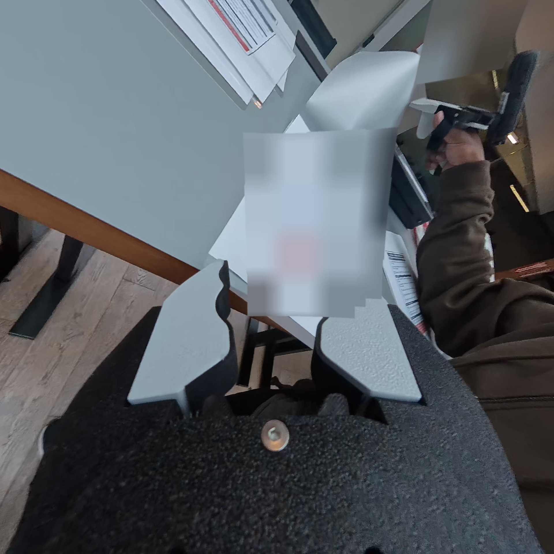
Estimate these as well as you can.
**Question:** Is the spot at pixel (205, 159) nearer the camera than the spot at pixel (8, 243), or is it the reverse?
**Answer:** the spot at pixel (205, 159)

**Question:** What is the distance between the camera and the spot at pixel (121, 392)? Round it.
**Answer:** ~6cm

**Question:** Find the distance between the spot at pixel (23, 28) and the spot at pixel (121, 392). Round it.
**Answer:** ~20cm

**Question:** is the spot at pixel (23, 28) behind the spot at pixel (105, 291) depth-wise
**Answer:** no

